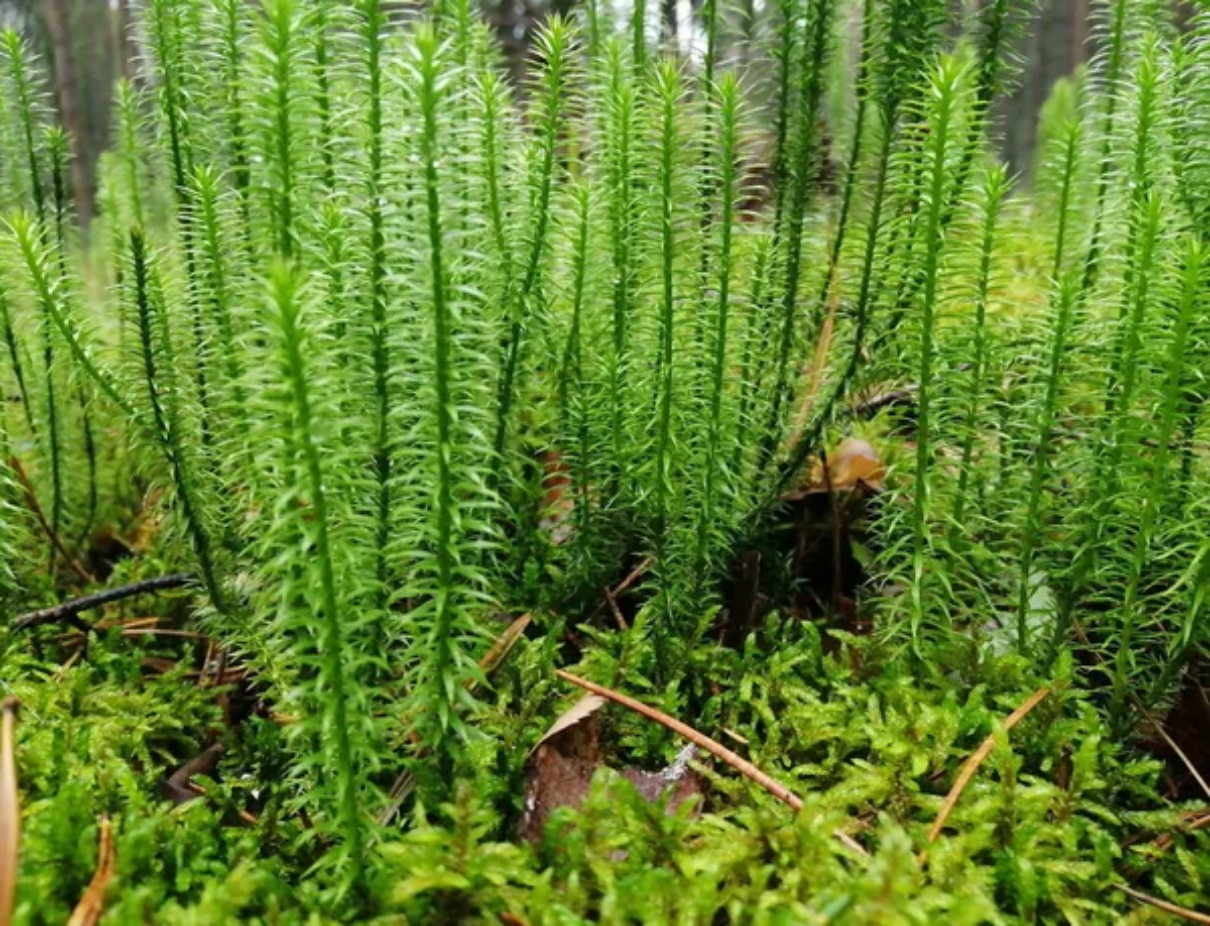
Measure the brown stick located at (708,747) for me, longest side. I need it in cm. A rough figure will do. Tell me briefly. Around 6 cm long.
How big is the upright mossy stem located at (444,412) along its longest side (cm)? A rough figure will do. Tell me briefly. Estimated 11 cm.
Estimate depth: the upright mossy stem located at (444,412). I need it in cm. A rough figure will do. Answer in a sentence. I'd estimate 21 cm.
